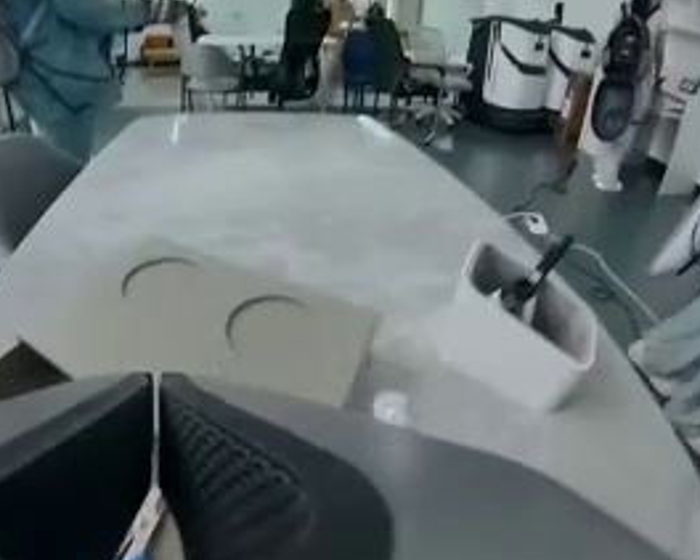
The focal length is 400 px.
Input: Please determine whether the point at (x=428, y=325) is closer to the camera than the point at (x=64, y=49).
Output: yes
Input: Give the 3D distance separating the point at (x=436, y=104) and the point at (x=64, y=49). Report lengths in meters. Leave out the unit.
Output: 3.240
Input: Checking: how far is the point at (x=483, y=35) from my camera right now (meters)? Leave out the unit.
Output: 3.563
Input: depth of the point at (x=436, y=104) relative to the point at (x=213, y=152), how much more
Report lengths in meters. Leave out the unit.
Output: 2.716
